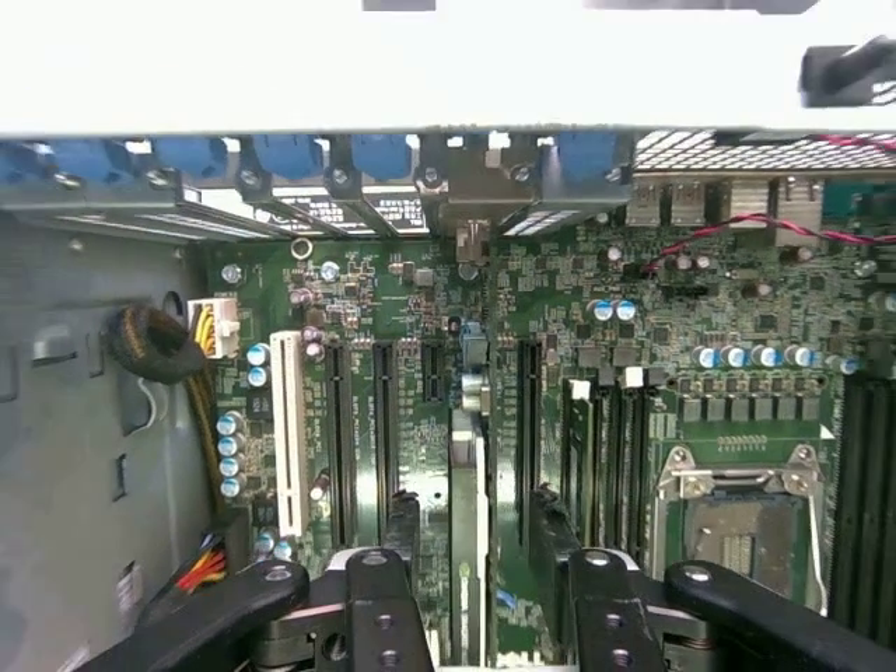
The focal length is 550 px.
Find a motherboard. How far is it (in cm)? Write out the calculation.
Position in the image: (611, 371)
Opposite edges: (224, 475), (843, 384)
Span in the image = √((843 - 224)² + (475 - 384)²) = 626 px
Real span ≈ 27.2 cm
Depth = focal length · real span / span in the image = 550 · 27.2 / 626 = 23.9 cm
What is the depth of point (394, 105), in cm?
8.3
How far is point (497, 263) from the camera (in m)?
0.232
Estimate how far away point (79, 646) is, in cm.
16.2
